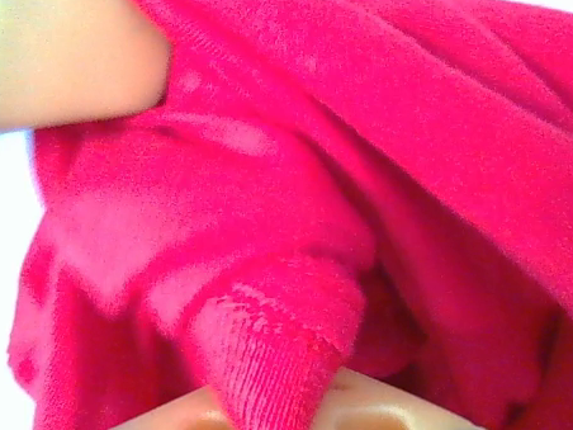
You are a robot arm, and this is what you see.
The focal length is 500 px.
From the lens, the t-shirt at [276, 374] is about 6.7cm away.
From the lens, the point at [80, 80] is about 7.7cm away.
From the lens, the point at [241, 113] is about 8.7cm away.
